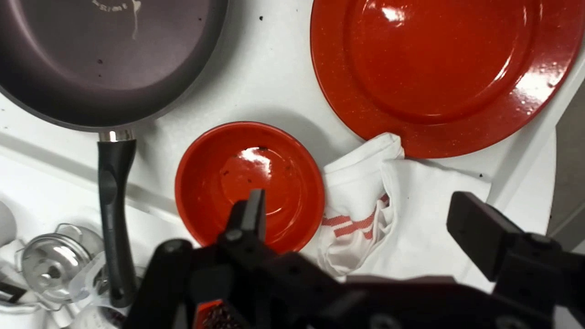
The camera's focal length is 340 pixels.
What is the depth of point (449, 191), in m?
0.38
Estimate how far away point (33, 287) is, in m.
0.42
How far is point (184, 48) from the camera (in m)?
0.38
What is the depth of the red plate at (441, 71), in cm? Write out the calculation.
Physical size ≈ 24.0 cm
Edges: (317, 78), (563, 78)
Size in pixels = 563 - 317 = 246 px
Distance from the camera = focal length × physical size / size in pixels = 340 × 24.0 / 246 = 33.2 cm
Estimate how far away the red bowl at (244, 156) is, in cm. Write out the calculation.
Physical size ≈ 16.3 cm
Edges: (175, 179), (324, 192)
Size in pixels = √((324 - 175)² + (192 - 179)²) = 150 px
Distance from the camera = focal length × physical size / size in pixels = 340 × 16.3 / 150 = 36.9 cm
